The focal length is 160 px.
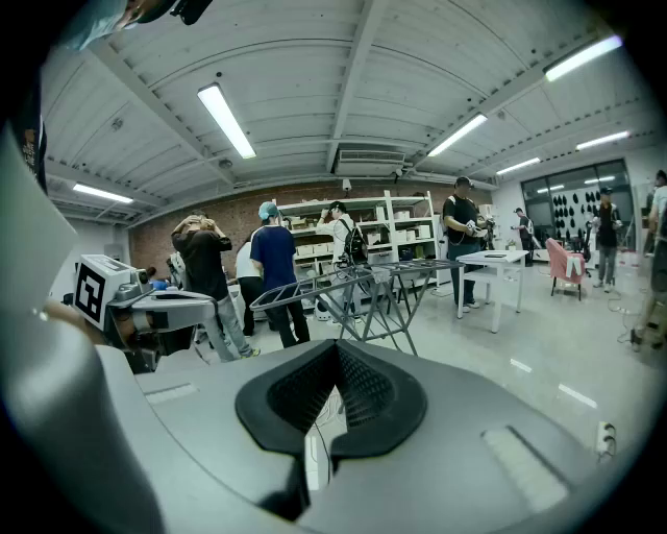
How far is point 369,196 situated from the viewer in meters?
3.23

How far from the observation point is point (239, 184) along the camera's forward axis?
8.866 feet

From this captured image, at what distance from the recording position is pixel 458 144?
224.4 cm

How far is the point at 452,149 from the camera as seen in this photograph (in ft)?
8.06

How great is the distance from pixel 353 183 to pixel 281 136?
5.682 ft

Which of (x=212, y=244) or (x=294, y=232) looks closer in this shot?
(x=212, y=244)

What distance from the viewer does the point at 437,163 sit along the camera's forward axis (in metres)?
3.09

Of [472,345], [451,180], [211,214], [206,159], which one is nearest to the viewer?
[472,345]

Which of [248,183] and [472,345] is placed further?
[248,183]

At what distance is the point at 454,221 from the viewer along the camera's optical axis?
62.03 inches

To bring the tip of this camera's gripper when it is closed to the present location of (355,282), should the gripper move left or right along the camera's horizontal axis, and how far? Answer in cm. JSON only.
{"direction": "right", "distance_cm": 10.6}

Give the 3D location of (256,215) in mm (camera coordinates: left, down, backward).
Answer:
(1579, -981, -2917)

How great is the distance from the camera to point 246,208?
113.14 inches

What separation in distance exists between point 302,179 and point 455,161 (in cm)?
372.0

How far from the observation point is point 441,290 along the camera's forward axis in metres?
2.69

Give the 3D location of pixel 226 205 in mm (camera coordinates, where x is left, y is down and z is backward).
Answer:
(2257, -1208, -2797)

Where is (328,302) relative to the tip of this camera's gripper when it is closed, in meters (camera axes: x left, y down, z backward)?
(0.088, 0.518, -2.166)

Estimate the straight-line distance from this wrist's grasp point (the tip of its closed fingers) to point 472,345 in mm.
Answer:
1807

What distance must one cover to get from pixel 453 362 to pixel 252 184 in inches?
158.61

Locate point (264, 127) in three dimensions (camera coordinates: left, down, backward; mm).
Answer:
(976, -1872, -1657)

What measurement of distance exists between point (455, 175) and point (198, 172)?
6195mm

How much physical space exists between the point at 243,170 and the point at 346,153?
2.02m

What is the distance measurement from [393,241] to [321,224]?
4.569ft

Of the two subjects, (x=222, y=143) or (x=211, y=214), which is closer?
(x=222, y=143)

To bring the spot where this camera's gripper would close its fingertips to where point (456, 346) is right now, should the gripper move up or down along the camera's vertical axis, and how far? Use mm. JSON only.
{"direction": "down", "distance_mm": 739}

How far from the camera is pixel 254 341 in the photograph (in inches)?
71.94

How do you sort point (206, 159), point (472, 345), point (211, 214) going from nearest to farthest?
point (472, 345)
point (206, 159)
point (211, 214)
